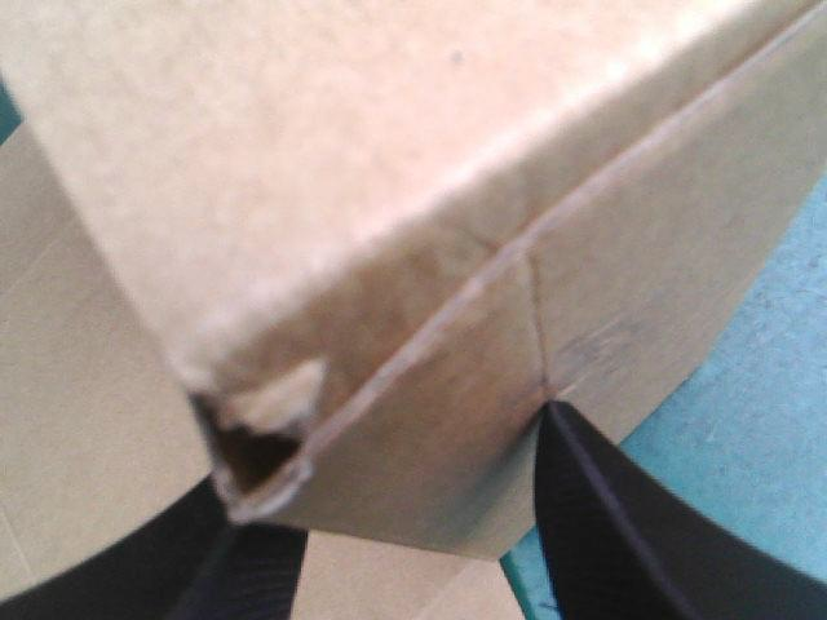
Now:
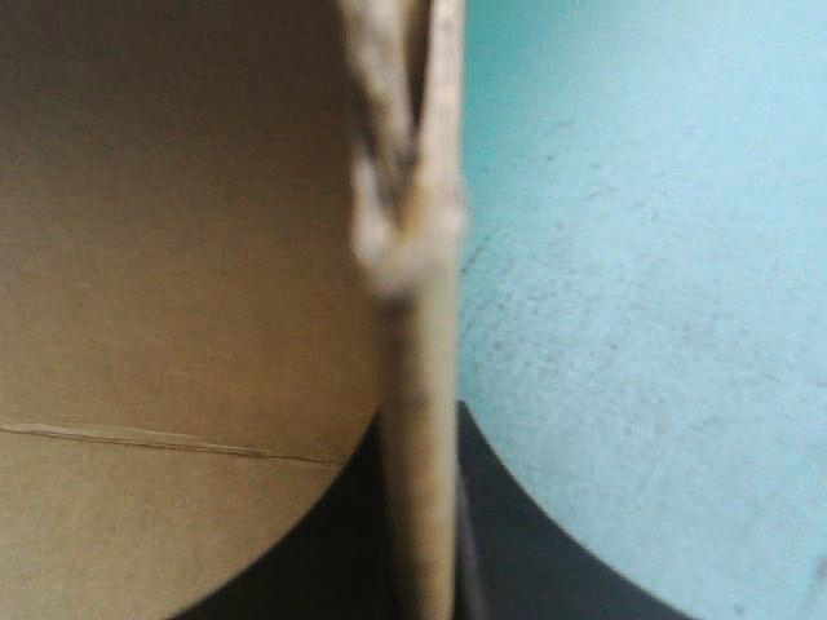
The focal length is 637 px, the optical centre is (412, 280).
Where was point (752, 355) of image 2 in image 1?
out of view
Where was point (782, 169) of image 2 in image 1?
out of view
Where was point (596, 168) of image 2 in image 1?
out of view
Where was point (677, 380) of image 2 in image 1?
out of view
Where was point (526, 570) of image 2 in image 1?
on the gripper
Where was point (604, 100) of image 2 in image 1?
out of view
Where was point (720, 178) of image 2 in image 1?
out of view
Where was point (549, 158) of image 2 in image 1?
out of view
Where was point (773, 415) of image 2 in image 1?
out of view
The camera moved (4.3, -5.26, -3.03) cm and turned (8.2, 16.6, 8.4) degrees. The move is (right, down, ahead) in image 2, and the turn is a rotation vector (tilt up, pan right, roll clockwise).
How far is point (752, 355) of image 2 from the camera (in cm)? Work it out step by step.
Same point in image 1: out of view, so can't triangulate
Depth ≈ 28.5 cm
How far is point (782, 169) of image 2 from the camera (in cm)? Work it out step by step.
Same point in image 1: out of view, so can't triangulate
Depth ≈ 31.3 cm
